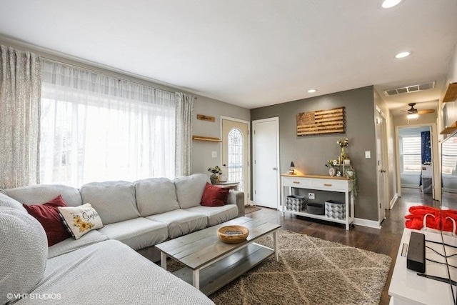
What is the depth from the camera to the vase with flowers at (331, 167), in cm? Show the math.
Opposite edges: (331, 159), (331, 176)
True size across the line of sight ≈ 30.8 cm
Size in pixels = 176 - 159 = 17 px
Focal length ≈ 210 px
Depth = focal length · true size / size in pixels = 210 · 30.8 / 17 = 380.5 cm
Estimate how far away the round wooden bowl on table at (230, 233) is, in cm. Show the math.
Opposite edges: (217, 234), (248, 234)
True size across the line of sight ≈ 30.8 cm
Size in pixels = 248 - 217 = 31 px
Depth = focal length · true size / size in pixels = 210 · 30.8 / 31 = 208.6 cm
